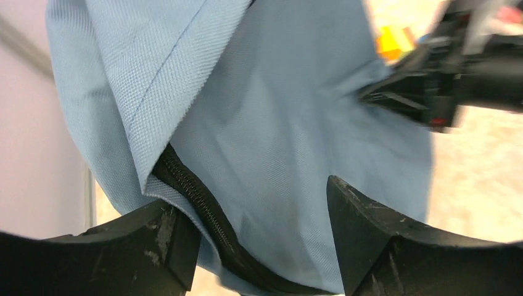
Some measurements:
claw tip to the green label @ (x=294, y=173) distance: Not found.
